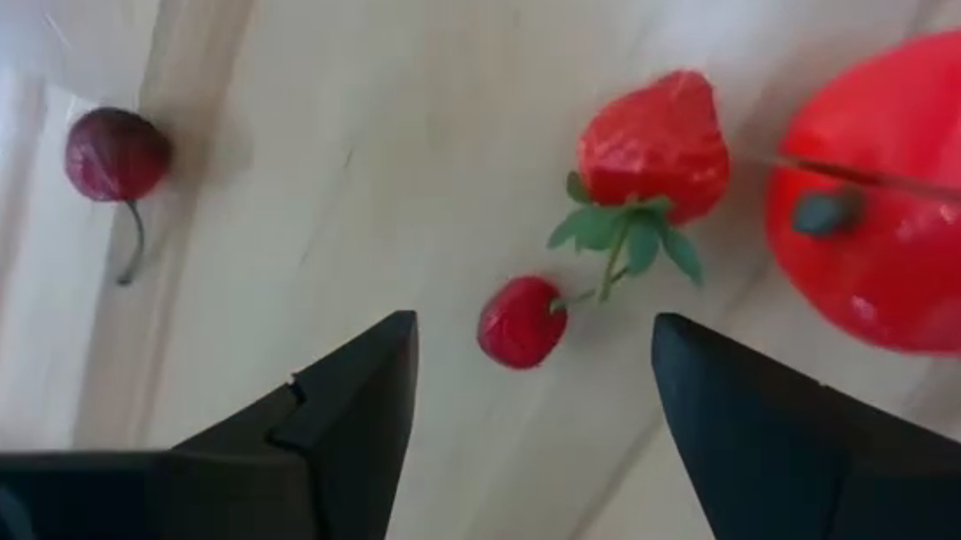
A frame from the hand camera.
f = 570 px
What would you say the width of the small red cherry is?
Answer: about 2.1 cm
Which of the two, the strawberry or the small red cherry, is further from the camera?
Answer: the small red cherry
